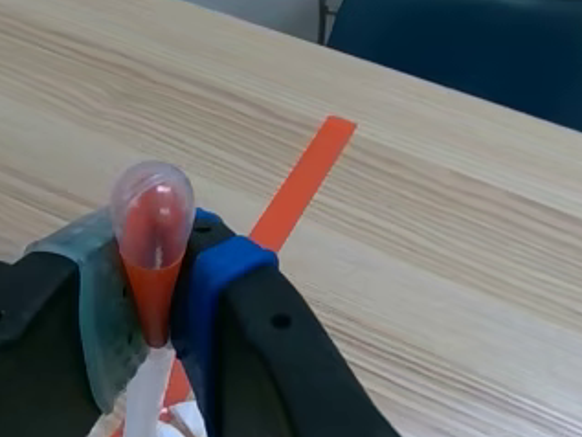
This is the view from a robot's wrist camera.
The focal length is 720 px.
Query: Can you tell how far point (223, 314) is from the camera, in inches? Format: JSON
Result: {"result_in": 3.8}
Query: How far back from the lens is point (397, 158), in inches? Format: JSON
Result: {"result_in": 17.7}
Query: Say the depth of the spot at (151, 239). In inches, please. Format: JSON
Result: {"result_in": 3.9}
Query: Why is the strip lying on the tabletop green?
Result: The strip on the tabletop isn't green; it is orange-red.
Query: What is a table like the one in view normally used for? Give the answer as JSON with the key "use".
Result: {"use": "holding things up at a handy height for working or eating"}
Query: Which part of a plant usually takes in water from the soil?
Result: The roots
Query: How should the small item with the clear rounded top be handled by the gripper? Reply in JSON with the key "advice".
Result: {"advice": "Grip it gently and steadily so the clear top isn't squeezed or cracked."}
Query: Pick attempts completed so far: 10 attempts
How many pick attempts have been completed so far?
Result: 10 attempts
